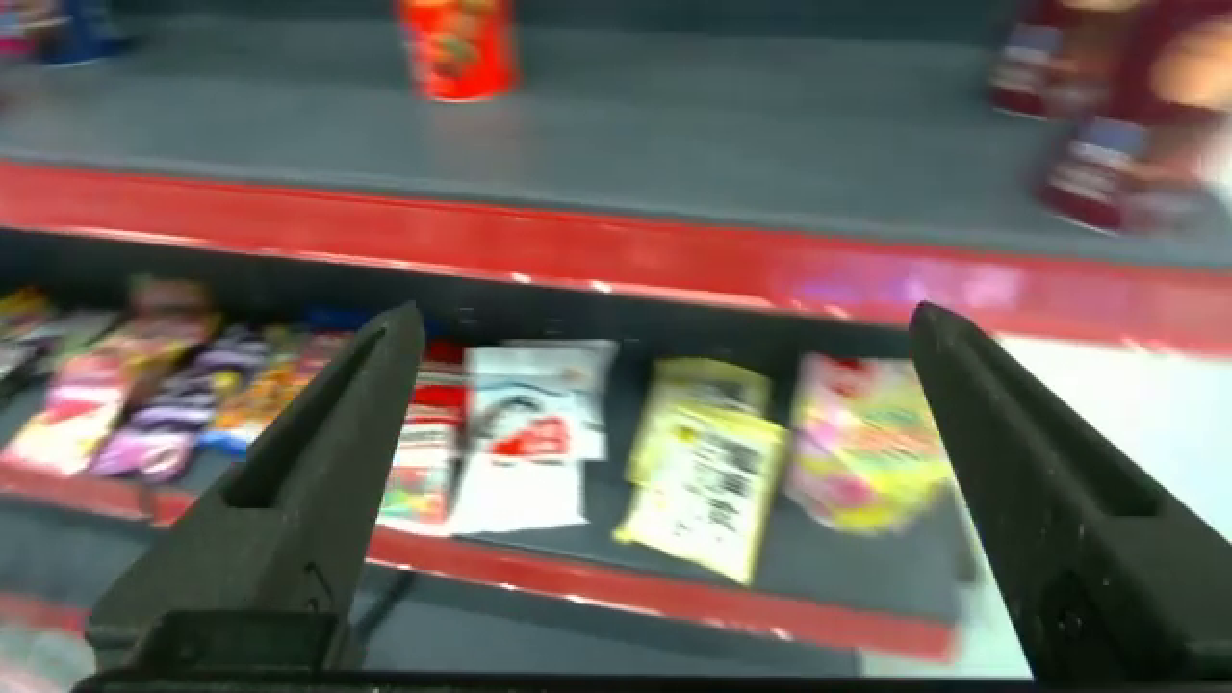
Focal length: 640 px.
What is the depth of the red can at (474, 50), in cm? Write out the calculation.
True span ≈ 7.1 cm
Opposite edges: (409, 50), (513, 50)
Span in the image = 513 - 409 = 104 px
Distance = focal length × true span / span in the image = 640 × 7.1 / 104 = 43.7 cm
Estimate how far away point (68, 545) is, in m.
1.131
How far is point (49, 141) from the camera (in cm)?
41.3
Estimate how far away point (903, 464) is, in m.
0.594
